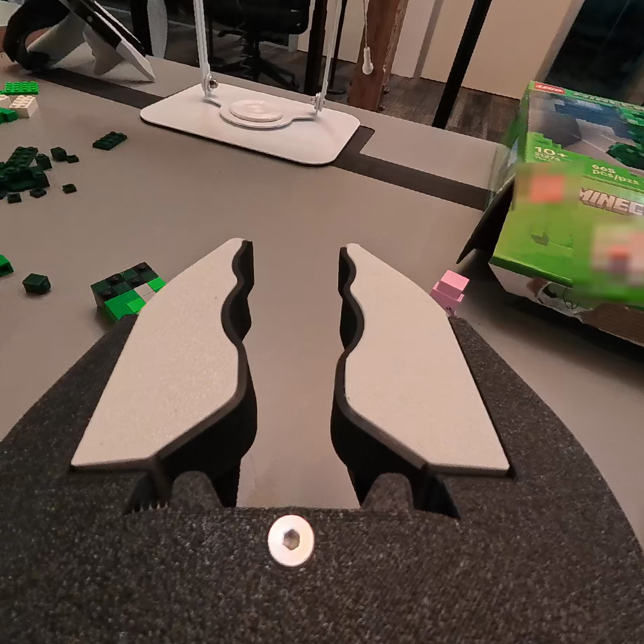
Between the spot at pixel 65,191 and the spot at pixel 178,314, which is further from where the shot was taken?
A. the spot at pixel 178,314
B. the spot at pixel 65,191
B
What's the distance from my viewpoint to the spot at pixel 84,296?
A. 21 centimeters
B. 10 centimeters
A
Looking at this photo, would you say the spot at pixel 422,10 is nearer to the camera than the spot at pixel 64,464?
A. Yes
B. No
B
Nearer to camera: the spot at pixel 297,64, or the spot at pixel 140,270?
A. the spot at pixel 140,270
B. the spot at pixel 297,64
A
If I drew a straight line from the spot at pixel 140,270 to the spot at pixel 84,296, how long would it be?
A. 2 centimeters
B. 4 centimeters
B
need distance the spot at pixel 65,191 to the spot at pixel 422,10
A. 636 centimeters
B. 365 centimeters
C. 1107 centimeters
B
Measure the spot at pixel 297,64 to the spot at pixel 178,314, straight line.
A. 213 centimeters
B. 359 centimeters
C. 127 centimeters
B
